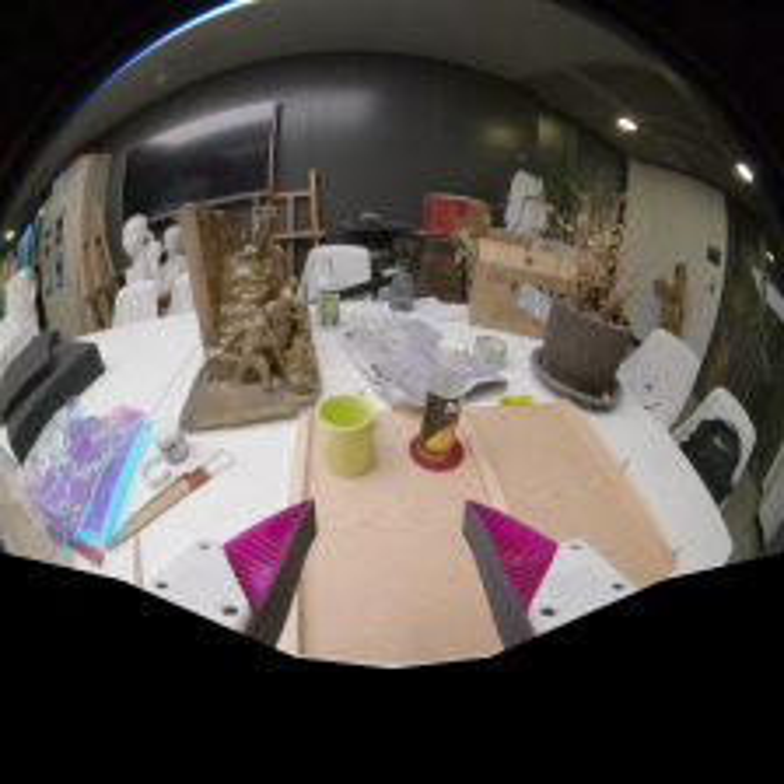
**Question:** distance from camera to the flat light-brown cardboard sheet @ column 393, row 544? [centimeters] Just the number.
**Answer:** 34.3

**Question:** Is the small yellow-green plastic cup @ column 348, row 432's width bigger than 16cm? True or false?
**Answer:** false

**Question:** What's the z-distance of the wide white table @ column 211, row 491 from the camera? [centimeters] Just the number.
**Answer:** 37.5

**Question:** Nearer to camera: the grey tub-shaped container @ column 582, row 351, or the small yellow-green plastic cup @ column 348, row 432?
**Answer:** small yellow-green plastic cup

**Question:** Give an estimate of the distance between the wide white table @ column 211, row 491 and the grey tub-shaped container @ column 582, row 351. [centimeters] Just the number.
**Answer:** 74.0

